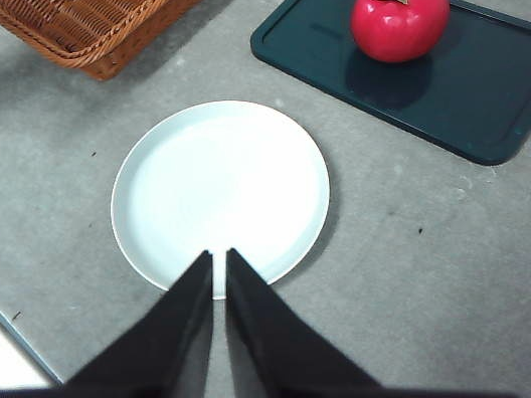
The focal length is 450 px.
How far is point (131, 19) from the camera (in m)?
0.448
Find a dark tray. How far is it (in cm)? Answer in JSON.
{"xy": [461, 96], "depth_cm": 40.2}
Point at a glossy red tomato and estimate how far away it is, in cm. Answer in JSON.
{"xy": [400, 11], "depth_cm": 38.3}
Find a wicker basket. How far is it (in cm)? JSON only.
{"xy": [90, 28], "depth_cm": 53.5}
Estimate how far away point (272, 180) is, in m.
0.392
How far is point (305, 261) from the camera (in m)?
0.355
